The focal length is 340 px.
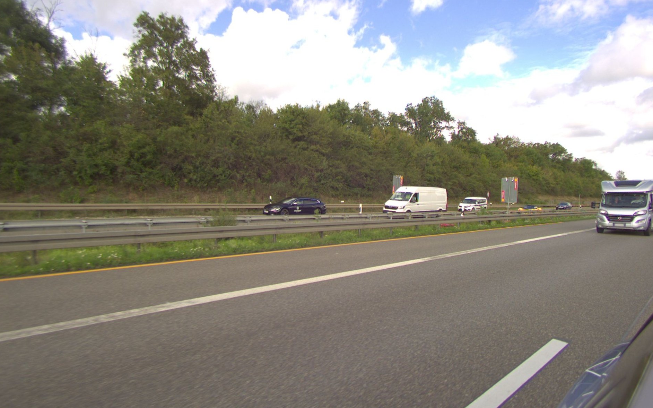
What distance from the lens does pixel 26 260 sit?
7.20 metres

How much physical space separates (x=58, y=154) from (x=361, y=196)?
26130mm

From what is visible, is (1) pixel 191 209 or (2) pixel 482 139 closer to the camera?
(1) pixel 191 209

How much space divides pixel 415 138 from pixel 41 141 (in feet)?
163

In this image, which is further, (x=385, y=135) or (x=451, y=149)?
(x=451, y=149)

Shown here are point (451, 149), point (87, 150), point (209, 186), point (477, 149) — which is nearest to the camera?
point (87, 150)

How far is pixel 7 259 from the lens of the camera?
7.00 meters

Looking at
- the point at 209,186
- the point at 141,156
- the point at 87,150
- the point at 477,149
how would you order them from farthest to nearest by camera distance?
the point at 477,149, the point at 209,186, the point at 141,156, the point at 87,150

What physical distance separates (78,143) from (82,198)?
355 cm

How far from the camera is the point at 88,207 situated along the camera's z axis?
18.7 meters

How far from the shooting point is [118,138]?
2325 cm

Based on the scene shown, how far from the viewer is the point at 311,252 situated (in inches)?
383

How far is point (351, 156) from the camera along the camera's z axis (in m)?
38.6

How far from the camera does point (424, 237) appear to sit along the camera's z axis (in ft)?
46.8

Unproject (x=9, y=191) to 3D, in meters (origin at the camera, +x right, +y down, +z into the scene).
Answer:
(-17.38, -0.66, 18.57)

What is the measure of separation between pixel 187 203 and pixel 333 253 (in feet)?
51.2

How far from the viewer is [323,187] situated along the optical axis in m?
34.1

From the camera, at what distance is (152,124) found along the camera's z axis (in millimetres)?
25444

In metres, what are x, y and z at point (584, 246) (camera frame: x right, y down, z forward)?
(8.61, 1.37, 11.66)

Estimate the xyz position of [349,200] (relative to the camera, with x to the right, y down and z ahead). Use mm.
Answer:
(2371, -351, 35202)

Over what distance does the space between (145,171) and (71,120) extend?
16.8 feet

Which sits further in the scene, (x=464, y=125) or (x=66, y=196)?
(x=464, y=125)

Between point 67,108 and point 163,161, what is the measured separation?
6.46 metres
